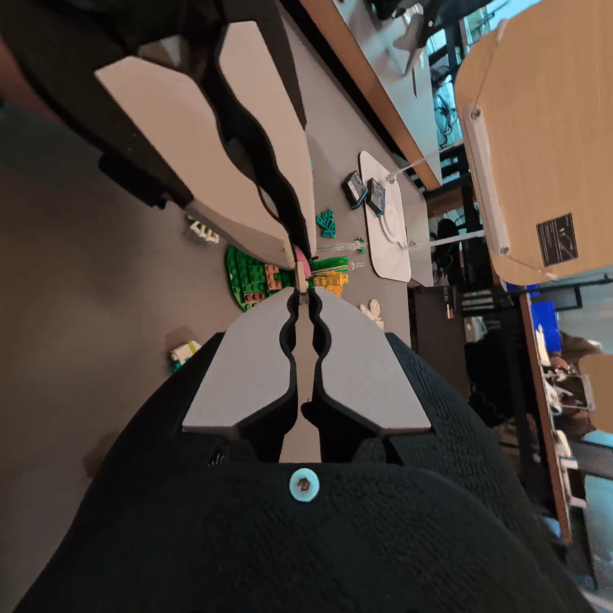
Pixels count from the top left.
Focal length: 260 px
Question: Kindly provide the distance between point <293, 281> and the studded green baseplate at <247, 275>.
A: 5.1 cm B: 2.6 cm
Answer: A

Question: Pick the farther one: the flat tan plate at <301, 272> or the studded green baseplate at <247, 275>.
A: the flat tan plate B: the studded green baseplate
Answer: B

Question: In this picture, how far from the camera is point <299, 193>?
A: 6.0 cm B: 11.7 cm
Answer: B

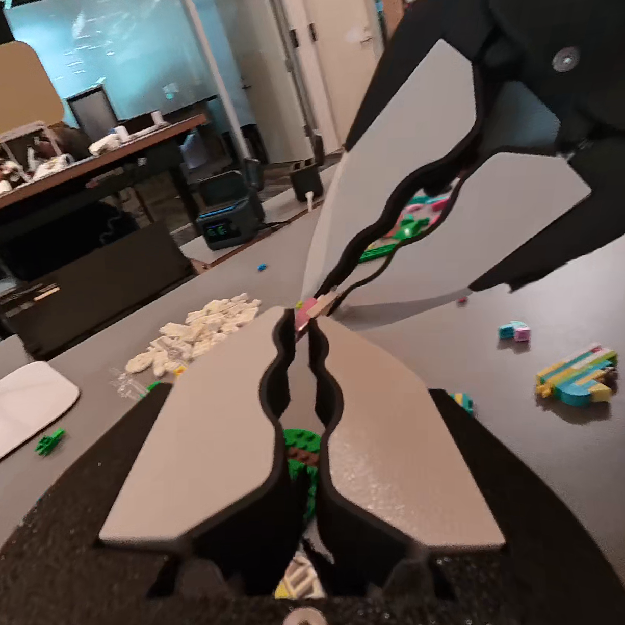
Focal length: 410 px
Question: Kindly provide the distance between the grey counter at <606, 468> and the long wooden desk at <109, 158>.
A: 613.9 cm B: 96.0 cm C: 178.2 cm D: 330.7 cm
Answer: C

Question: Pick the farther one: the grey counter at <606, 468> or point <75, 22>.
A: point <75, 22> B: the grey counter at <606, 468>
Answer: A

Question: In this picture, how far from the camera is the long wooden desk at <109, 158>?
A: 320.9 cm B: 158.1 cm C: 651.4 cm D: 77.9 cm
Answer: B

